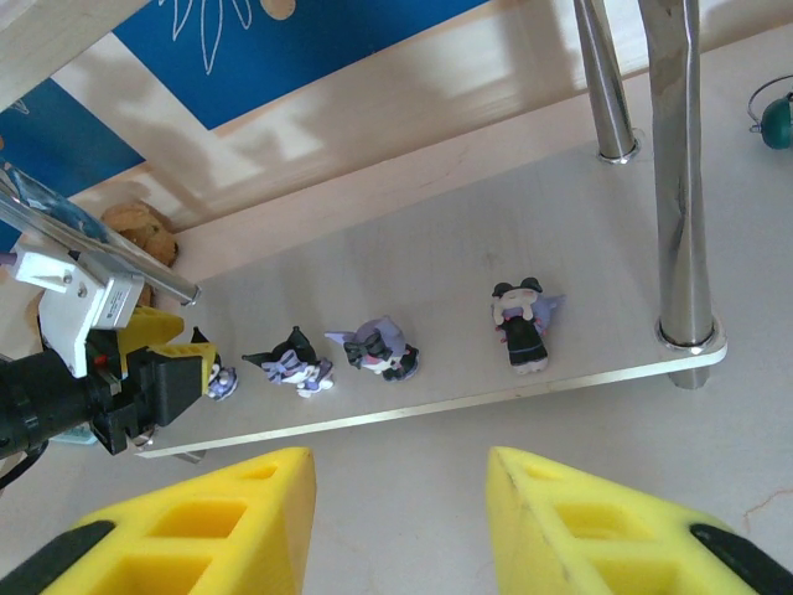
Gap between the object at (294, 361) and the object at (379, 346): 3 centimeters
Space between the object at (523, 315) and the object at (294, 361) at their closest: 14 centimeters
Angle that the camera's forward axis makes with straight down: 44°
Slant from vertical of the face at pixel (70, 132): 0°
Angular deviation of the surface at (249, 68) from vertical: 1°
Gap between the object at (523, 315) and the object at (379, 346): 6 centimeters
